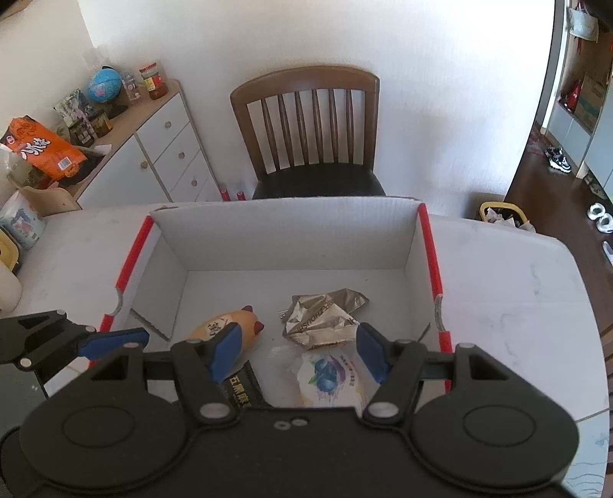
Q1. Let me know the depth of the surface at x=423, y=457. [m]
A1. 0.041 metres

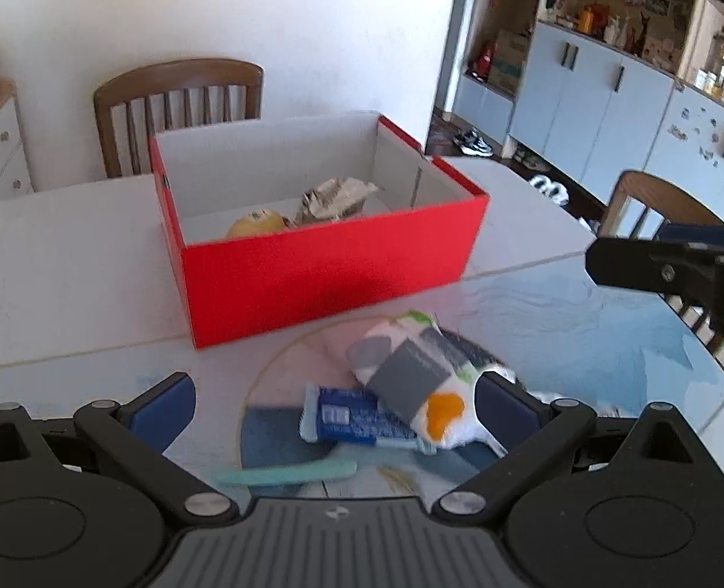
Q2. Let me know the depth of the surface at x=547, y=126. [m]
A2. 2.247 metres

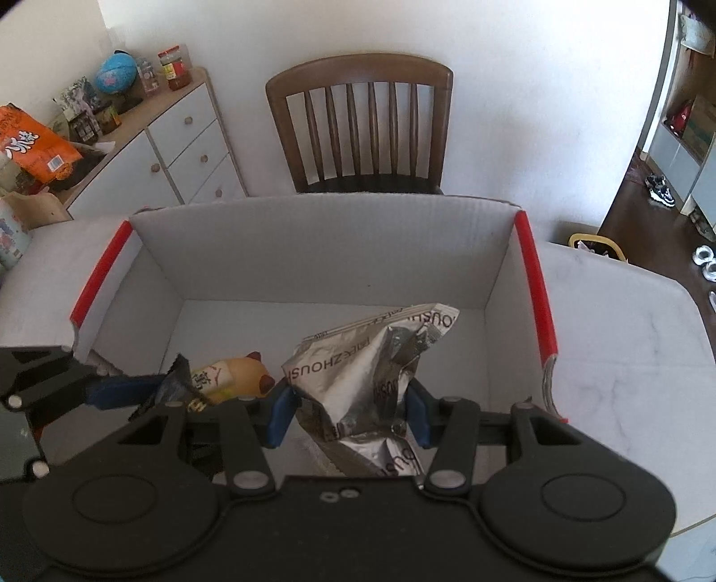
Q3. Let me know the depth of the surface at x=343, y=459. [m]
A3. 0.120 metres

